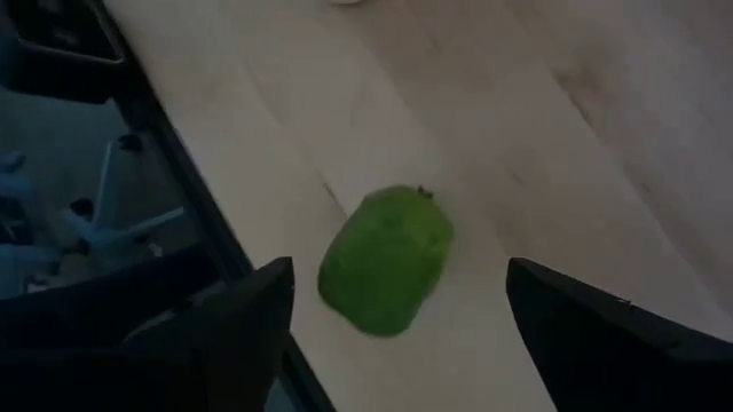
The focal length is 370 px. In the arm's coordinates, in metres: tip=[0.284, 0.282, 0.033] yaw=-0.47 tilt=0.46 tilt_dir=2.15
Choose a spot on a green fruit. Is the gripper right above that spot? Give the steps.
Green fruit: pixel (386, 259)
Spot straight below the gripper: (412, 266)
Gap right in the image ≈ -0.008 m
Gap up in the image ≈ 0.003 m
Image right, in the arm's axes = (cos(yaw), sin(yaw)) = (cos(-0.47), sin(-0.47)) = (0.892, -0.453)
Image up, in the arm's axes = (-sin(yaw), cos(yaw)) = (0.453, 0.892)
Move = gap right × image right + gap up × image up = -0.008 × (0.892, -0.453) + 0.003 × (0.453, 0.892) = (-0.006, 0.006) m
Goal = tip + move = (0.284, 0.282) + (-0.006, 0.006) = (0.278, 0.288) m
Distance to move = √((-0.006)² + 0.006²) = 0.008 m
Lined up (within 0.02 m)? 0.008 < 0.02, so yes
